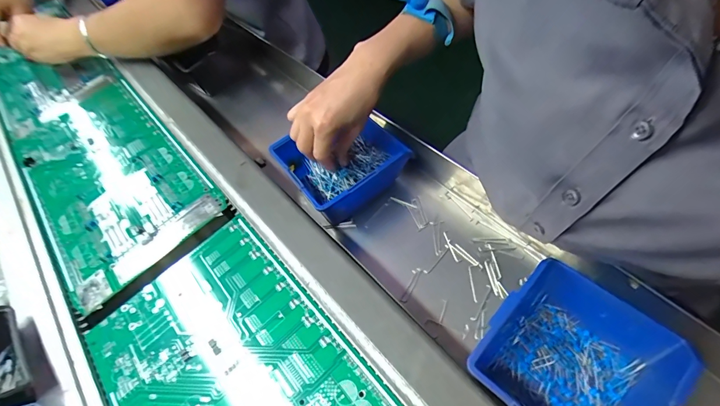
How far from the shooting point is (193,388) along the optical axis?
0.316 m

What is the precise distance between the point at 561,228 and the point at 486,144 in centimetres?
9.1

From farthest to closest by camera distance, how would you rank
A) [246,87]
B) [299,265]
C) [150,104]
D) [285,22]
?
[285,22]
[246,87]
[150,104]
[299,265]

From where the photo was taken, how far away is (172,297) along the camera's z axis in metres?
0.370

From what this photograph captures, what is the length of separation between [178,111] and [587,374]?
1.879ft

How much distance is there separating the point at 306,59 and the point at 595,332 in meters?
0.754

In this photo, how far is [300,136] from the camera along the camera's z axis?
38.7 cm

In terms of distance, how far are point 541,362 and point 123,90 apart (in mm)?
691

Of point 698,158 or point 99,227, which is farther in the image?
point 99,227

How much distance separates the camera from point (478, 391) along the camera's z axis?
272 mm

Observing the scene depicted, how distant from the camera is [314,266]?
0.346 metres

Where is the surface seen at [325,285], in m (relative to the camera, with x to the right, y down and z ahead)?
(-0.031, 0.075, 0.334)

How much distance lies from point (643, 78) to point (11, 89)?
0.941 meters

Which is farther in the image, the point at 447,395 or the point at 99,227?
the point at 99,227

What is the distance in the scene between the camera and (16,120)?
0.603 meters

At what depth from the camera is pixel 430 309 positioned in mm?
366

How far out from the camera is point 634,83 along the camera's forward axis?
0.198 meters

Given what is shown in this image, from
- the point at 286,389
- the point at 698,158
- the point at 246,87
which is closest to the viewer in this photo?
the point at 698,158

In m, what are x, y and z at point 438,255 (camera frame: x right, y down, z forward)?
(0.084, 0.057, 0.396)

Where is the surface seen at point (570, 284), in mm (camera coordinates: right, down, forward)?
(187, 73, 327)

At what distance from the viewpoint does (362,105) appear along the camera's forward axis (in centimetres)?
37.0

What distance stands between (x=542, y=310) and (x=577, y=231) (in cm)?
12.3

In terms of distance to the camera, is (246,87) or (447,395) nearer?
(447,395)
